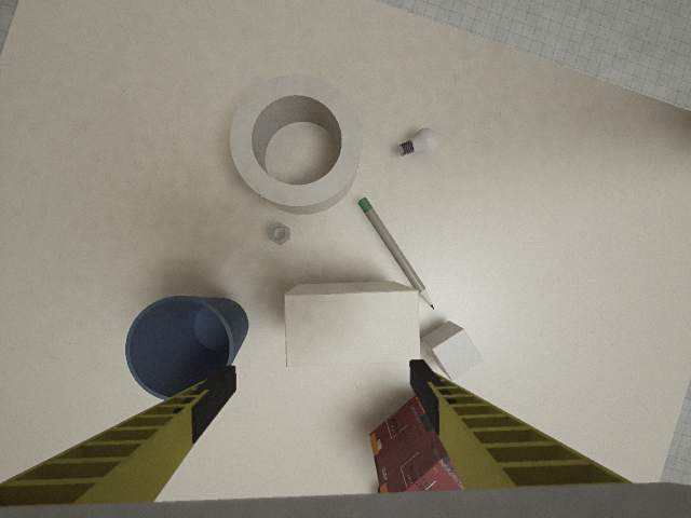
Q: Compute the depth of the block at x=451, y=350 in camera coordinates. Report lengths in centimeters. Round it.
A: 26 cm
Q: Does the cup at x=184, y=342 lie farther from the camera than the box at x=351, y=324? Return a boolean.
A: true
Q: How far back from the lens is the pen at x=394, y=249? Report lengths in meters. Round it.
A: 0.29 m
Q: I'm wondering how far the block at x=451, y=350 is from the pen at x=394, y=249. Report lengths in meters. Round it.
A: 0.11 m
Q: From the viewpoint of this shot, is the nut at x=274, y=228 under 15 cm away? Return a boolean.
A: false
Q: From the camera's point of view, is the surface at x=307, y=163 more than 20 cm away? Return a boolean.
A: true
